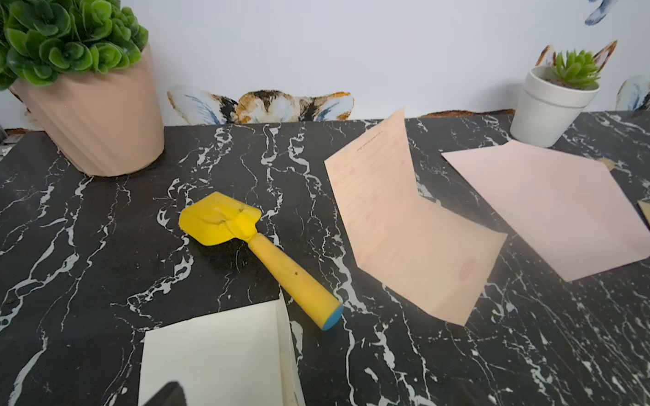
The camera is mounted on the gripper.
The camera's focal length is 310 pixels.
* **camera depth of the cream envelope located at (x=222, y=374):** 21.8 centimeters.
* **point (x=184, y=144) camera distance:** 43.1 centimeters.
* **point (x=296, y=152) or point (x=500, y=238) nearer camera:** Point (x=500, y=238).
